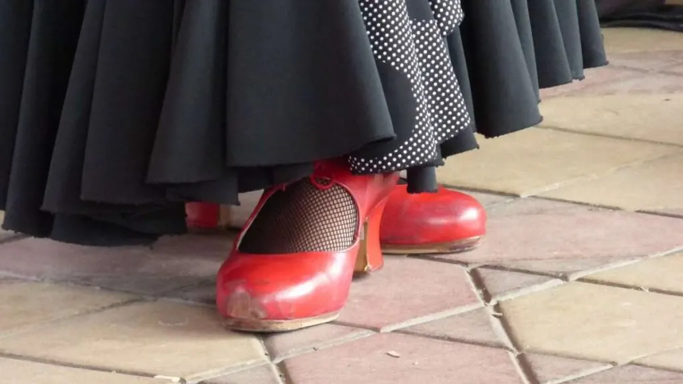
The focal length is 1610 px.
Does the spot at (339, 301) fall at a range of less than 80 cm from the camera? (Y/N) N.
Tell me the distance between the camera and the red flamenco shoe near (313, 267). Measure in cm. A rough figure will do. The camera is 110 cm from the red flamenco shoe near (313, 267).
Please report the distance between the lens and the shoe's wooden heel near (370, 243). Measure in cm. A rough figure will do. The depth is 119 cm.
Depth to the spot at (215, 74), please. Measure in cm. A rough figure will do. It's about 106 cm away.
